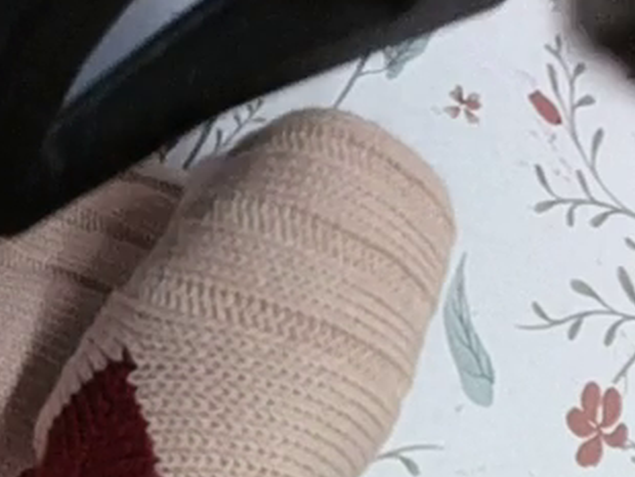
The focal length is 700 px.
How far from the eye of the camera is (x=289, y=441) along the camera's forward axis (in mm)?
76

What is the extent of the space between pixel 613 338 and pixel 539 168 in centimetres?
4.5

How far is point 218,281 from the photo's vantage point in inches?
3.23

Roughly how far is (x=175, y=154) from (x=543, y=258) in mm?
86

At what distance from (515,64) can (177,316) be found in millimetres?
131

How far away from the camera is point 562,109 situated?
0.579ft

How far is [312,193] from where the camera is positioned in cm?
8.8

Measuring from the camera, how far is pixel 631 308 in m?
0.161

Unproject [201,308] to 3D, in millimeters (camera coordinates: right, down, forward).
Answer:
(-13, 8, 81)

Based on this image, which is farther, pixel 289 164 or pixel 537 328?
pixel 537 328

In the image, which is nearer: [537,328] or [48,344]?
[48,344]

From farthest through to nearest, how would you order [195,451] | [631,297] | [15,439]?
[631,297] > [15,439] > [195,451]

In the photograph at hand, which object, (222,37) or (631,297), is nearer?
(222,37)

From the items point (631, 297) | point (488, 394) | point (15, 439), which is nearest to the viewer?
point (15, 439)

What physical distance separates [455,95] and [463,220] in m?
0.033

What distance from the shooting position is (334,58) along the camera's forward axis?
0.090m

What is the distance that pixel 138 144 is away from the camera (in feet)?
0.282

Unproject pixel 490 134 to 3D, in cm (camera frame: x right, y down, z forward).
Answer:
(4.2, -2.5, 16.5)

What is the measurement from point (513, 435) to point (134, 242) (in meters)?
0.086

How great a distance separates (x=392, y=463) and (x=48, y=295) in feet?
0.232

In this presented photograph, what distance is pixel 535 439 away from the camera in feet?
0.460

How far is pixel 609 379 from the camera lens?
151 mm

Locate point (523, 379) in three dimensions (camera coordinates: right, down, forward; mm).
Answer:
(44, 30, 144)
